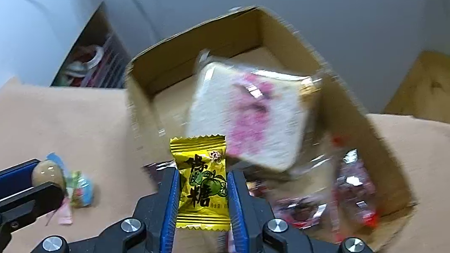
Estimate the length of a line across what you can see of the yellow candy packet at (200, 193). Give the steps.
Real size ≈ 4.6 cm
Opposite edges: (197, 137), (202, 230)
Size in the image = √((202 − 197)² + (230 − 137)²) = 93 px
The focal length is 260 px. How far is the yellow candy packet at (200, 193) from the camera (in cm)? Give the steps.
Distance from the camera = focal length × real size ÷ size in the image = 260 × 4.6 ÷ 93 = 12.9 cm
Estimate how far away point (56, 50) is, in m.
0.570
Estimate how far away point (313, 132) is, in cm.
23.9
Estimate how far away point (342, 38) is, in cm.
60.9
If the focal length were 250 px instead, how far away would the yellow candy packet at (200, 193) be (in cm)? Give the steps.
Distance from the camera = focal length × real size ÷ size in the image = 250 × 4.6 ÷ 93 = 12.4 cm
